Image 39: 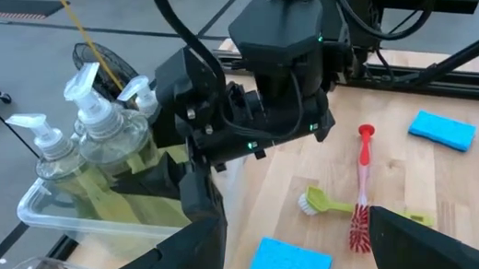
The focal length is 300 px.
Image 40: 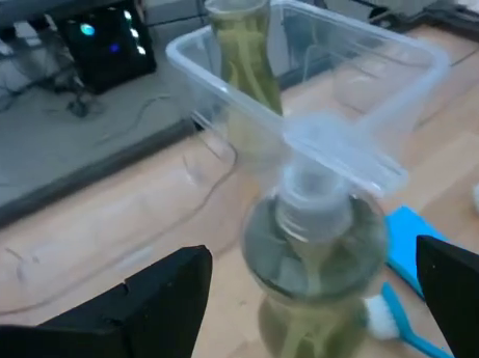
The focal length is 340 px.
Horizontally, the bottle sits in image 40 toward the right.
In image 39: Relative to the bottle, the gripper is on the right.
